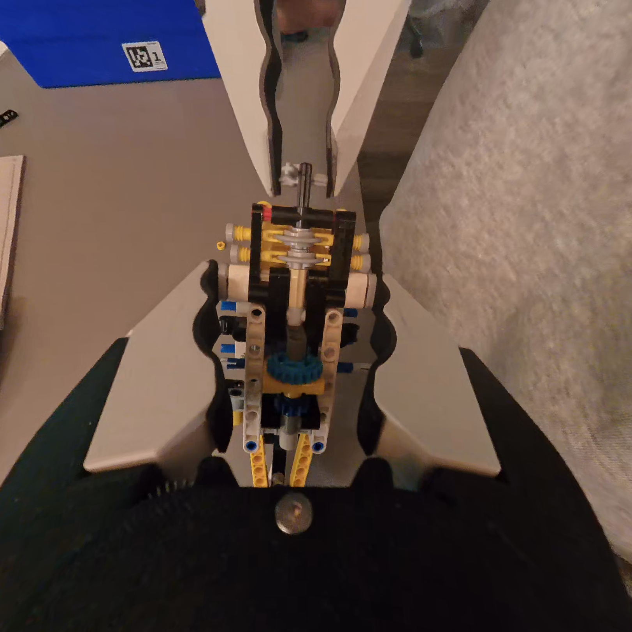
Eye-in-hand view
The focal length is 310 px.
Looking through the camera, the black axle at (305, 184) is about 12 centimeters away.
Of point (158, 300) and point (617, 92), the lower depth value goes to point (617, 92).
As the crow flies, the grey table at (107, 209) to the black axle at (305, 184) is 26 centimeters.
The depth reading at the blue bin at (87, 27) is 29 centimeters.
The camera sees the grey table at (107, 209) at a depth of 29 centimeters.
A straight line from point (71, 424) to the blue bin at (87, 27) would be 43 centimeters long.
